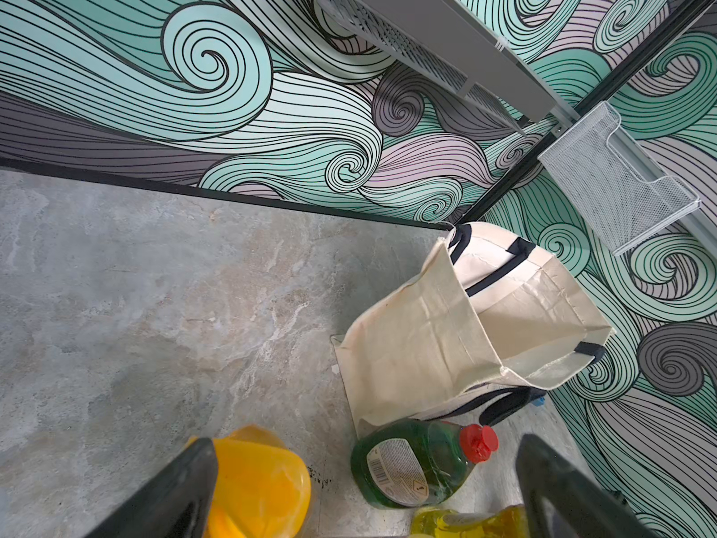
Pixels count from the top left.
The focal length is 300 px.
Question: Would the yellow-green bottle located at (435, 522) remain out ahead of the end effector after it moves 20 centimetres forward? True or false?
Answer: False

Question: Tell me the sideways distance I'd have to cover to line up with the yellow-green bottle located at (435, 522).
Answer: For the yellow-green bottle located at (435, 522): 9 centimetres right.

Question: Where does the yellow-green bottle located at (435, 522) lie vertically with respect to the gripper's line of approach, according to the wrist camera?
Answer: Jog 33 centimetres down.

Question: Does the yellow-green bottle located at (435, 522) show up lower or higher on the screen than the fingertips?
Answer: The yellow-green bottle located at (435, 522) is lower in the picture.

